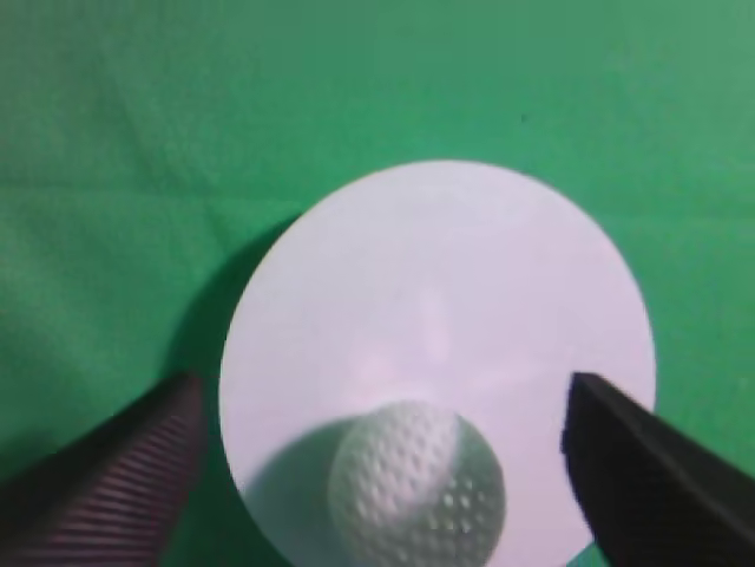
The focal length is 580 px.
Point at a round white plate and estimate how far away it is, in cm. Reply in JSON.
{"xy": [448, 297], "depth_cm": 16.8}
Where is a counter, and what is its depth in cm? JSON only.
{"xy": [106, 177], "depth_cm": 17.7}
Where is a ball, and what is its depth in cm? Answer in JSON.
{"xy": [417, 487], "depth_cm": 12.4}
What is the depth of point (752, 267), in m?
0.173
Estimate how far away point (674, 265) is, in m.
0.174
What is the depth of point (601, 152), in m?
0.175
